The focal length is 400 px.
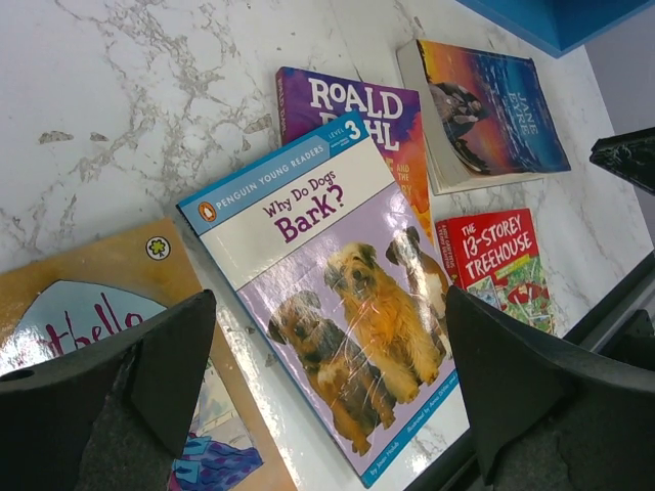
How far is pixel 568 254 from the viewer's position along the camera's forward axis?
1.648ft

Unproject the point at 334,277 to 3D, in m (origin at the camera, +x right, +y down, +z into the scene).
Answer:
(0.001, 0.021, 0.280)

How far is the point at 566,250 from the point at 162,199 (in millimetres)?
474

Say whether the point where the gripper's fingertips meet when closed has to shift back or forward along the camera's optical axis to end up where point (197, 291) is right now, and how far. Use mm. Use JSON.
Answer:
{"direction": "forward", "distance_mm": 93}

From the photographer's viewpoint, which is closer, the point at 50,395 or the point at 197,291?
the point at 50,395

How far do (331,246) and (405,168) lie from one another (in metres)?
0.11

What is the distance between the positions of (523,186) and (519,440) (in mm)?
440

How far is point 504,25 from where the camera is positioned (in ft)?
1.67

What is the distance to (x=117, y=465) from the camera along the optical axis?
8.2 centimetres

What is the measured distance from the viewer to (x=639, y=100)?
652 millimetres

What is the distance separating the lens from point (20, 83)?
0.22m

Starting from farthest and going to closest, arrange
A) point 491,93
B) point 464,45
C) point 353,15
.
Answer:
point 464,45 → point 491,93 → point 353,15

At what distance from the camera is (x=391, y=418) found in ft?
0.95

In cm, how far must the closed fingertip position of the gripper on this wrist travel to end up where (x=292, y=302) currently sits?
11.8

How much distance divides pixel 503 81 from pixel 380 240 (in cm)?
27.3

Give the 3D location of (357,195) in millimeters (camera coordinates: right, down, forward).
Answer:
(18, -38, 295)

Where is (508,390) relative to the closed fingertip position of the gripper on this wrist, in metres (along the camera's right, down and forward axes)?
(0.043, 0.015, -0.055)

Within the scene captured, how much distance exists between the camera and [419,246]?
31.8 cm

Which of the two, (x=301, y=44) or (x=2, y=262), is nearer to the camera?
(x=2, y=262)

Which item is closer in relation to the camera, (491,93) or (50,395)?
(50,395)

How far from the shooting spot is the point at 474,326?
117 mm

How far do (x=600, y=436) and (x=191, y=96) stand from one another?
0.28 metres

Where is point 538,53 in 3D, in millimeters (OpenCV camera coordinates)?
(287, -271, 554)

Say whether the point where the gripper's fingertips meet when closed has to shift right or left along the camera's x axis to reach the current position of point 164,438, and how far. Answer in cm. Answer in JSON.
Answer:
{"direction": "left", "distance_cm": 4.2}

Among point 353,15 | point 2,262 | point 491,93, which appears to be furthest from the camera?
point 491,93

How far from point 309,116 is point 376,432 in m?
0.23

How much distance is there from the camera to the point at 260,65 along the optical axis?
0.30 m
